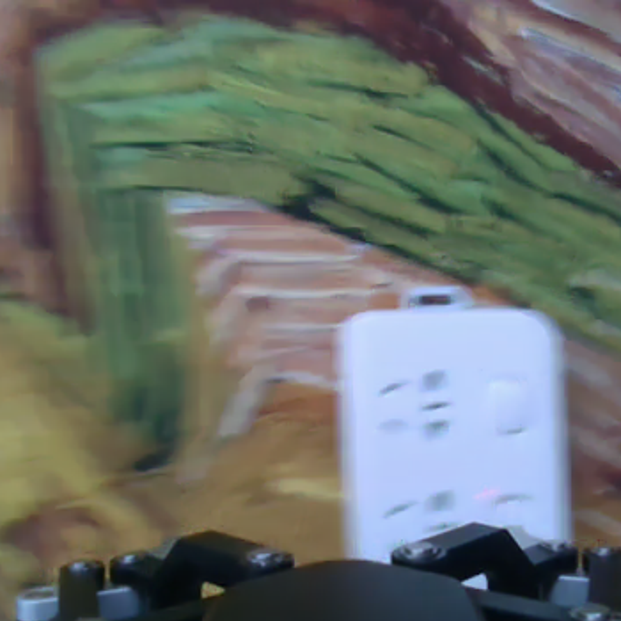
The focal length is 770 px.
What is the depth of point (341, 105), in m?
0.28
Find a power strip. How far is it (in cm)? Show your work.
Pixel: (451, 366)
Edge pixels: (342, 426), (565, 417)
Span in pixels = sqrt((565 - 342)**2 + (426 - 417)**2) = 223 px
Actual span ~ 7.9 cm
Depth = focal length * actual span / span in pixels = 770 * 7.9 / 223 = 27.3 cm
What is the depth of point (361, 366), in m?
0.27
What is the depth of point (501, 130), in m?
0.28
